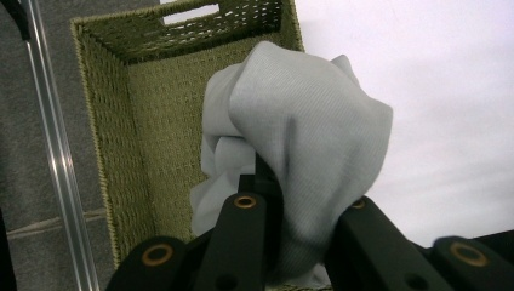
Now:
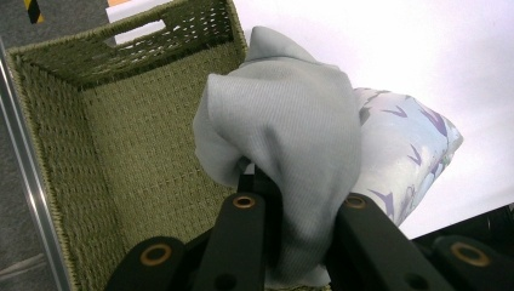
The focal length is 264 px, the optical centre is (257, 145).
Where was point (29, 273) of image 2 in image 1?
[45, 234]
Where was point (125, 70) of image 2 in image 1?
[171, 50]
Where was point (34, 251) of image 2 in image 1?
[52, 214]
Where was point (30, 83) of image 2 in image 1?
[88, 53]
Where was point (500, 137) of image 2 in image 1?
out of view
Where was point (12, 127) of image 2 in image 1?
[41, 93]
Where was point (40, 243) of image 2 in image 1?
[57, 207]
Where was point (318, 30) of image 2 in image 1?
[363, 30]
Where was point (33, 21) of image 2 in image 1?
out of view
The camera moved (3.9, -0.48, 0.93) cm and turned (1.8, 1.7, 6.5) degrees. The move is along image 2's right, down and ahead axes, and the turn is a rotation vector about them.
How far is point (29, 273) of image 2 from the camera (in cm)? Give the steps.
Match in image 1: (45, 234)
Lens distortion: small
With the camera's turn undone = (45, 234) rotated by (-1.8, -1.7, -6.5) degrees = (41, 271)
Parallax in x = 41 - 29 = 12 px
Pixels from centre = 41 - 257 = -216 px
Depth = (focal length * move right - pixels from centre * move ahead) / parallax = (264 * 3.9 - (-216) * 0.93) / 12 = (1029.6 - (-200.88)) / 12 = 1230.48 / 12 = 102.5 cm
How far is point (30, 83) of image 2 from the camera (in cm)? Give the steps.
Match in image 1: (88, 53)
Lens distortion: small
With the camera's turn undone = (88, 53) rotated by (-1.8, -1.7, -6.5) degrees = (69, 81)
Parallax in x = 69 - 30 = 39 px
Pixels from centre = 69 - 257 = -188 px
Depth = (focal length * move right - pixels from centre * move ahead) / parallax = (264 * 3.9 - (-188) * 0.93) / 39 = (1029.6 - (-174.84)) / 39 = 1204.44 / 39 = 30.9 cm
